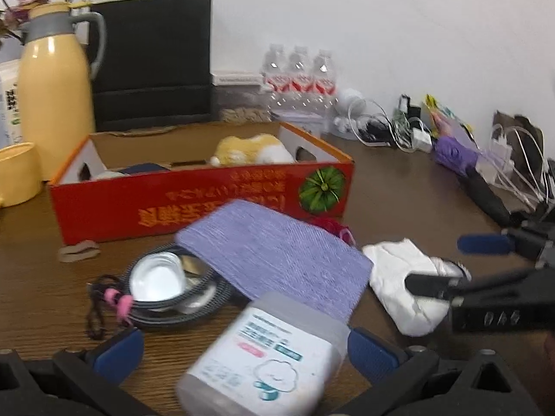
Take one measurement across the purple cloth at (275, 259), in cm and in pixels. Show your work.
Actual size ≈ 14.7 cm
Endpoints: (187, 226), (362, 293)
Apparent size = √((362 - 187)² + (293 - 226)²) = 187 px
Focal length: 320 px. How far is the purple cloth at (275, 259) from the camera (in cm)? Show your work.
Distance = focal length · actual size / apparent size = 320 · 14.7 / 187 = 25.2 cm
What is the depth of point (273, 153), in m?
0.43
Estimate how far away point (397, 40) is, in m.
0.69
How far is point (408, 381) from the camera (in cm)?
7.4
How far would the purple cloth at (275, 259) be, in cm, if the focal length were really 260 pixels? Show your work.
Distance = focal length · actual size / apparent size = 260 · 14.7 / 187 = 20.4 cm
